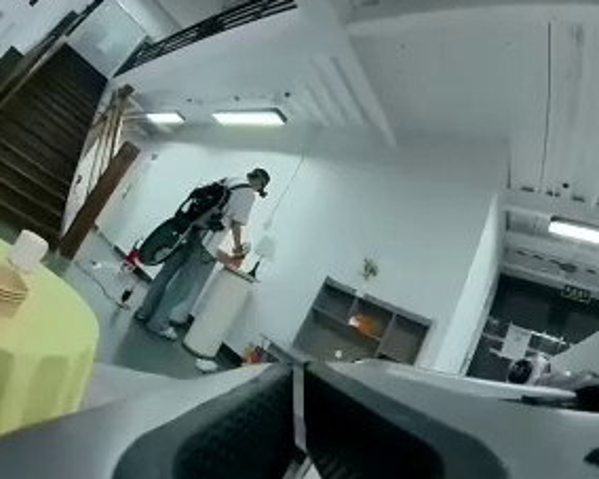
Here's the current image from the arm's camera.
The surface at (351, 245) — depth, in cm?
254.1 centimeters
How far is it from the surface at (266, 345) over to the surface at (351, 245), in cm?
104.2 centimeters
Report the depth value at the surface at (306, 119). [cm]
340.1 centimeters
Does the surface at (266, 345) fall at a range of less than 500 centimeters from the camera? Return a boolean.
true
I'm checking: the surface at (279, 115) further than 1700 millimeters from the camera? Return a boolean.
true
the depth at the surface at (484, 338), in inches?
153.9 inches
